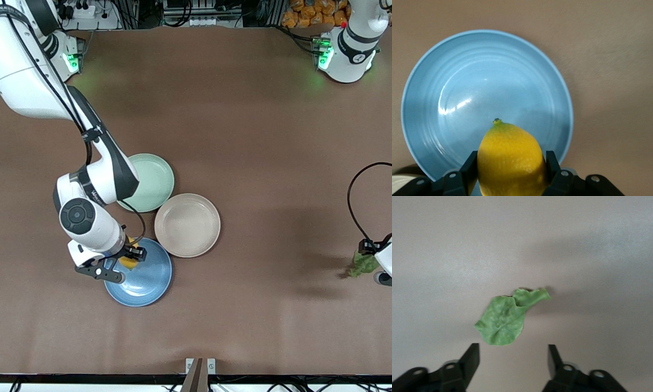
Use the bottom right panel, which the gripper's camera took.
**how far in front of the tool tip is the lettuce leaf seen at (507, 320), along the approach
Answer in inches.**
Roughly 4.4 inches ahead of the tips.

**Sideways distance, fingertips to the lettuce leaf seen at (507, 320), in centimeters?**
Just about 1.8 centimeters left.

